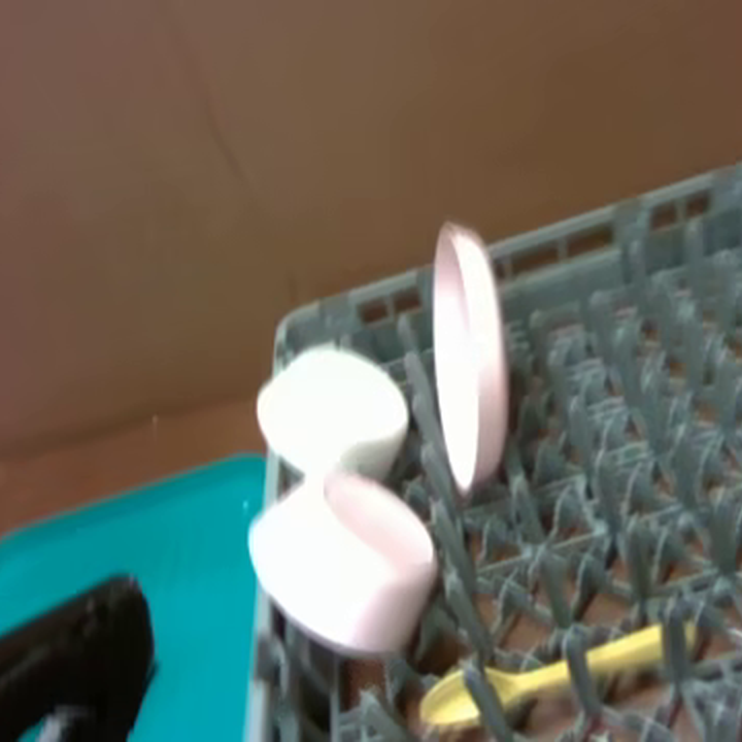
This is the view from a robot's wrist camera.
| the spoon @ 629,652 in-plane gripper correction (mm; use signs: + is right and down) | 89, 224 |
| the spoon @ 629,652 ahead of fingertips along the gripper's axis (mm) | 198 |
